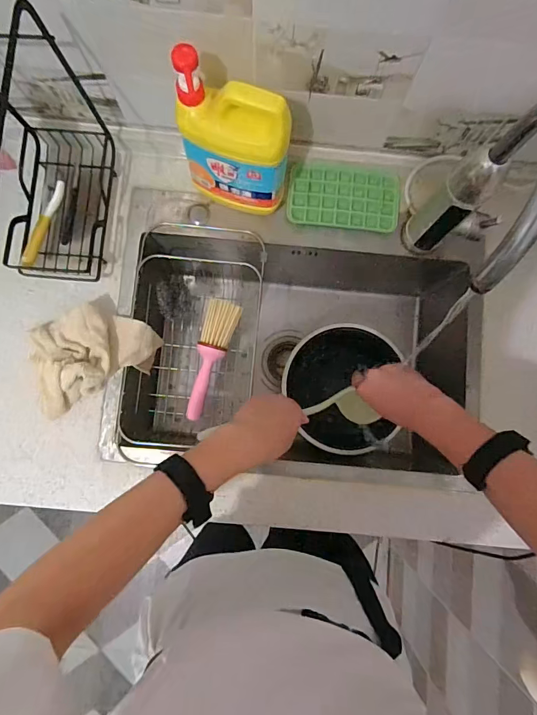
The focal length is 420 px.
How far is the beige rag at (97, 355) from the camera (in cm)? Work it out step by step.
Edge pixels: (41, 403), (162, 340)
Actual span ≈ 21.5 cm
Apparent span = √((162 − 41)² + (403 − 340)²) = 136 px
Distance from the camera = focal length × actual span ÷ apparent span = 420 × 21.5 ÷ 136 = 66.4 cm
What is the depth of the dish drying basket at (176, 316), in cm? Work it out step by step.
Edge pixels: (183, 224), (154, 462)
Actual span ≈ 40.9 cm
Apparent span = √((183 − 154)² + (462 − 224)²) = 240 px
Distance from the camera = focal length × actual span ÷ apparent span = 420 × 40.9 ÷ 240 = 71.6 cm
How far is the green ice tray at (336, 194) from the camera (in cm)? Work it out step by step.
Edge pixels: (287, 191), (400, 203)
Actual span ≈ 18.8 cm
Apparent span = √((400 − 287)² + (203 − 191)²) = 114 px
Distance from the camera = focal length × actual span ÷ apparent span = 420 × 18.8 ÷ 114 = 69.3 cm
